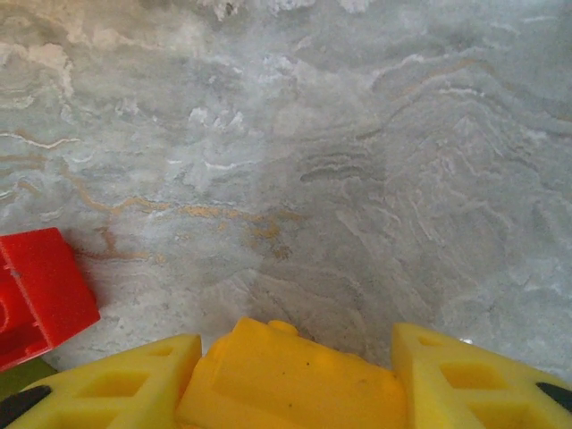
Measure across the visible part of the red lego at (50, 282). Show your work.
Physical size ≈ 3.4 cm
Endpoints: (50, 228), (50, 349)
Size in the image = 349 - 228 = 121 px
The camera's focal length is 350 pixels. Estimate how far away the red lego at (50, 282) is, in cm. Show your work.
Depth = focal length * physical size / size in the image = 350 * 3.4 / 121 = 9.8 cm
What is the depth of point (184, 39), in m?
0.10
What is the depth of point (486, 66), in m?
0.09
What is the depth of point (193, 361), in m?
0.08
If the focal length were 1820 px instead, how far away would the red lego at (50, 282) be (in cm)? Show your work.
Depth = focal length * physical size / size in the image = 1820 * 3.4 / 121 = 51.1 cm
